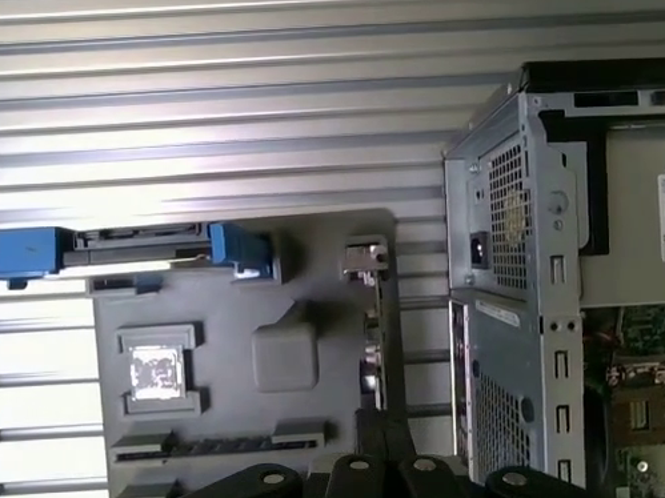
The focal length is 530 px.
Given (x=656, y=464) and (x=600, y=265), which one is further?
(x=656, y=464)

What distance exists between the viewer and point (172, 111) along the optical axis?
38.3 cm

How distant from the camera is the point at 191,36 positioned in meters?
0.383

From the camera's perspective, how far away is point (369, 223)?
0.375 metres

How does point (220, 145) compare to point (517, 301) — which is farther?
point (220, 145)

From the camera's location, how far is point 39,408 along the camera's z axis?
0.381m

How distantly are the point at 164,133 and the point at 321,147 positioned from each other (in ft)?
0.373

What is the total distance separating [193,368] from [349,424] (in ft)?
0.385

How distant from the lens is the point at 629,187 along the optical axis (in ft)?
0.726

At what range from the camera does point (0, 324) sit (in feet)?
1.259

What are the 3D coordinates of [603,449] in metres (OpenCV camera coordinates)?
(0.117, 0.087, 0.221)

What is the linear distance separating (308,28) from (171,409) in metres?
0.287

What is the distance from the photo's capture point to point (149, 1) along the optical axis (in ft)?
1.261

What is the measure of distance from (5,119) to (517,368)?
0.384 m

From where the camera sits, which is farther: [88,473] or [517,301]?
[88,473]

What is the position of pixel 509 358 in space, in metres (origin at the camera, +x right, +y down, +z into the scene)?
(0.084, 0.052, 0.245)

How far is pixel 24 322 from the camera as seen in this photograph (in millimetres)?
382
